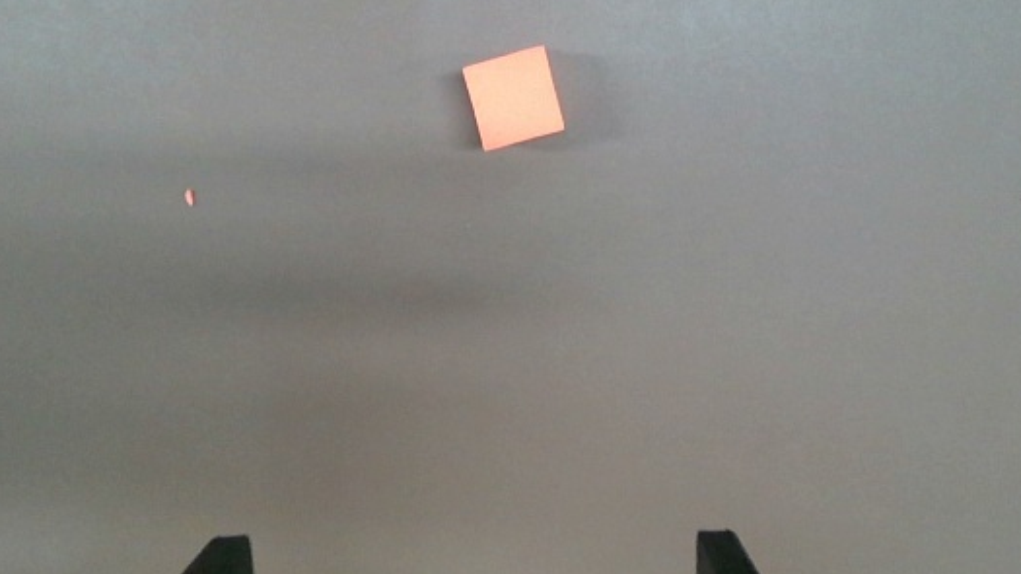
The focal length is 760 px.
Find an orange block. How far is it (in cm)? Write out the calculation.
Pixel: (514, 100)
Edge pixels: (503, 57), (525, 140)
Size in the image = √((525 − 503)² + (140 − 57)²) = 86 px
Real size ≈ 5.9 cm
Depth = focal length × real size / size in the image = 760 × 5.9 / 86 = 52.1 cm
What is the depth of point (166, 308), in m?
0.654
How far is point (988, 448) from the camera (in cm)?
63.6
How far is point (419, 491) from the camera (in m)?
0.685
